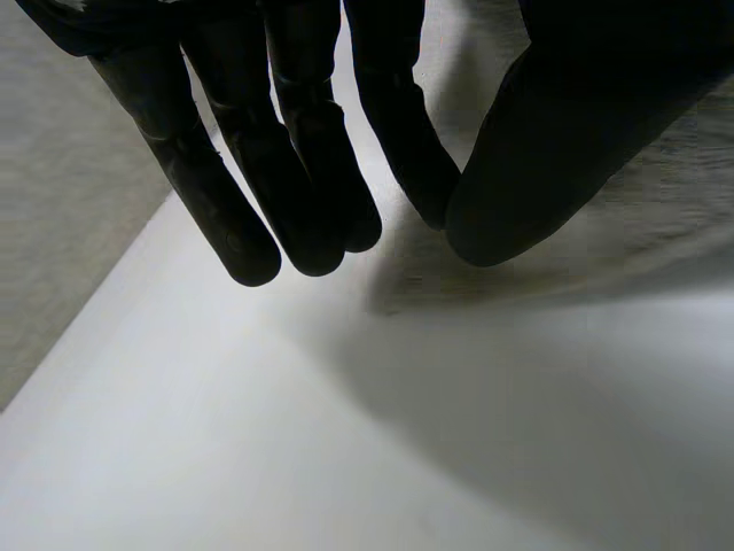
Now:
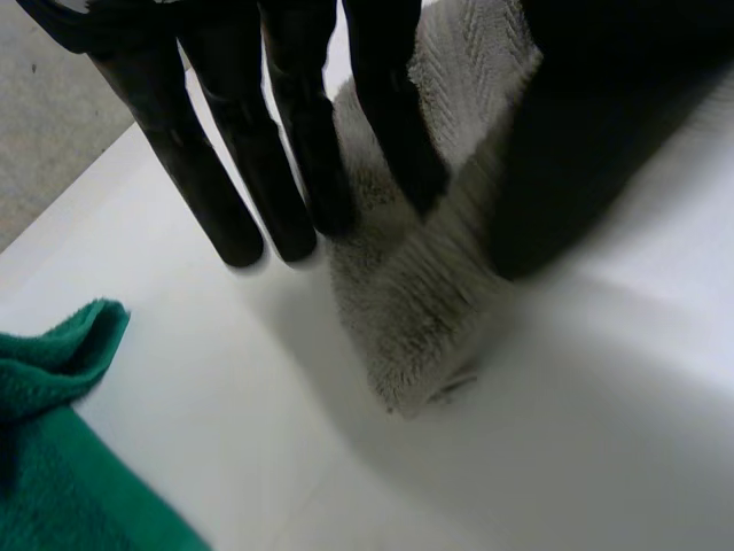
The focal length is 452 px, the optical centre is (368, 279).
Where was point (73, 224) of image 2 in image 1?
[36, 429]
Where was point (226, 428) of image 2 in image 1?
out of view
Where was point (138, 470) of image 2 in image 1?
out of view
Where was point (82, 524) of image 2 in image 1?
out of view
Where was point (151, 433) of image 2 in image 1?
out of view
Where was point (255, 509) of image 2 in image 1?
out of view
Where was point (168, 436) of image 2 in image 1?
out of view
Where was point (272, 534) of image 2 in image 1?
out of view
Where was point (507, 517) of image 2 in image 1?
out of view
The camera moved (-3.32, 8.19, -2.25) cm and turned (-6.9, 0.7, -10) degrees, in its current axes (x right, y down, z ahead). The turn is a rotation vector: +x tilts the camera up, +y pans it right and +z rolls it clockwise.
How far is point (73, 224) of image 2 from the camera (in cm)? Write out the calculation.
Match in image 1: (36, 429)
Lens distortion: small
With the camera's turn undone = (36, 429) rotated by (6.9, -0.7, 10) degrees = (20, 313)
Disparity in y = 313 - 224 = 89 px
Pixels from centre = 313 - 279 = 34 px
Depth = (focal length * move down - pixels from centre * move ahead) / disparity = (452 * 8.19 - 34 * (-2.25)) / 89 = (3701.88 - (-76.5)) / 89 = 3778.38 / 89 = 42.5 cm
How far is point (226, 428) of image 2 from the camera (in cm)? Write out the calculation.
Match in image 1: out of view, so can't triangulate
Depth by eye ~ 16.6 cm
